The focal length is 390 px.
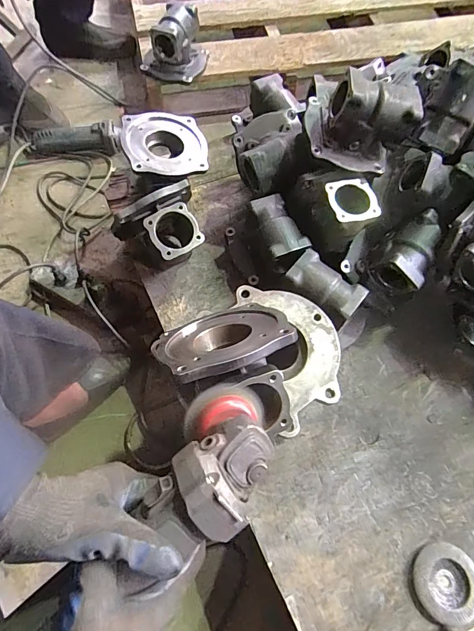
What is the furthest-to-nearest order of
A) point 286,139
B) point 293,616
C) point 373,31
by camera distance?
point 373,31 → point 286,139 → point 293,616

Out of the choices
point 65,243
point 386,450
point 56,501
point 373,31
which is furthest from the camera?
point 373,31

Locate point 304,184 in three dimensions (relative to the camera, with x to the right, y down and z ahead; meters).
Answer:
(0.116, -0.225, 0.658)

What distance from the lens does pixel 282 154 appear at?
2.331 feet

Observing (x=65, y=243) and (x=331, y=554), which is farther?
(x=65, y=243)

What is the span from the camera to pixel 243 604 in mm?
650

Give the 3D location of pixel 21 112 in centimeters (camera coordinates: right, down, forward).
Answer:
(-58.1, -54.9, 104.1)

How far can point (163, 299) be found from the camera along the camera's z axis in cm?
71.9

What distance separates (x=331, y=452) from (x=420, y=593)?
213mm

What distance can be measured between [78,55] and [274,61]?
651 mm

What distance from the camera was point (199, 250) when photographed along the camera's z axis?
761 millimetres

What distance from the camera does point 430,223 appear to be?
64.4cm

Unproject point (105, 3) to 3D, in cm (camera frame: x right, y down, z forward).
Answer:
(-45.9, -109.3, 134.0)

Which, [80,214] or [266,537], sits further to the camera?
[80,214]

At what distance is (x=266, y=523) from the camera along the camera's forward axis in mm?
571

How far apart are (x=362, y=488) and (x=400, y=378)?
199mm

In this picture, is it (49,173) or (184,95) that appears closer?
(49,173)

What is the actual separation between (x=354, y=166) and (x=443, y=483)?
0.534m

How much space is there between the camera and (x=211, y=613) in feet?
2.112

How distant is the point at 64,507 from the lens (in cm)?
28.0

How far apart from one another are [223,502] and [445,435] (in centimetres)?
49.4

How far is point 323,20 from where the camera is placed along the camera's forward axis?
1183 millimetres

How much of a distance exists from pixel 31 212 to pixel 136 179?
0.341 meters
